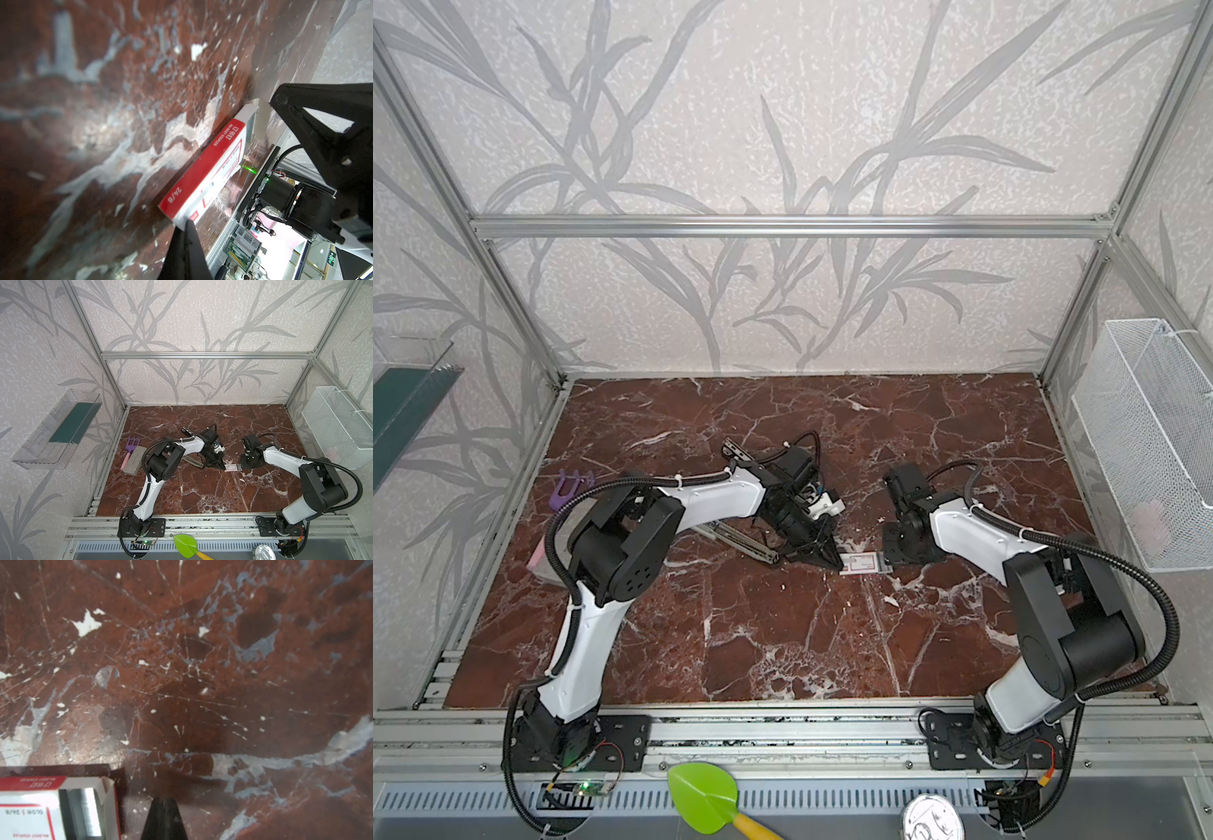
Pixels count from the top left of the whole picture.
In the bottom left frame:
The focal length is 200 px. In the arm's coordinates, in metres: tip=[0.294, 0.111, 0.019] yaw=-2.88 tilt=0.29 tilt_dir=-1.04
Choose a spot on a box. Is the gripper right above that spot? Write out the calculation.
Box: pixel (14, 818)
Going straight down, the gripper lands at: (160, 790)
Error right in the picture ~ -0.072 m
Error up in the picture ~ -0.010 m
Picture right, in the arm's axes = (cos(yaw), sin(yaw)) = (cos(-2.88), sin(-2.88)) = (-0.966, -0.259)
Picture up, in the arm's axes = (-sin(yaw), cos(yaw)) = (0.259, -0.966)
Move = error right * picture right + error up * picture up = -0.072 * (-0.966, -0.259) + (-0.010) * (0.259, -0.966) = (0.067, 0.028) m
Target = tip + move = (0.294, 0.111) + (0.067, 0.028) = (0.361, 0.139) m
Length of the move = sqrt(0.067**2 + 0.028**2) = 0.073 m
Lined up (within 0.02 m)? 0.073 >= 0.02, so no
